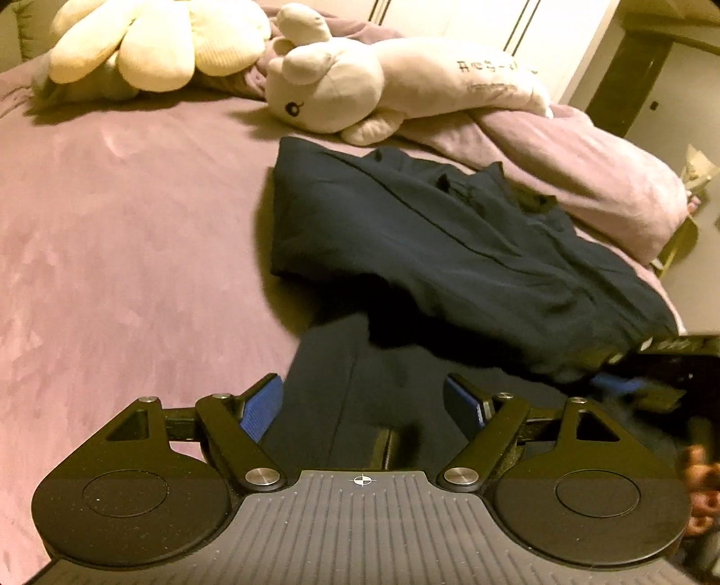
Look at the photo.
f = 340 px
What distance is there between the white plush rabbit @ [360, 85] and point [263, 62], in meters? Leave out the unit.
0.217
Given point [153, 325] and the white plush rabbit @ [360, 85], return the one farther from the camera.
white plush rabbit @ [360, 85]
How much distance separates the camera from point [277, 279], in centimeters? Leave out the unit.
24.9
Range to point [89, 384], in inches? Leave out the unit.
5.6
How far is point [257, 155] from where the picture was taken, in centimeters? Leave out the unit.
37.5
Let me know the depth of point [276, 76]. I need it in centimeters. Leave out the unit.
38.3
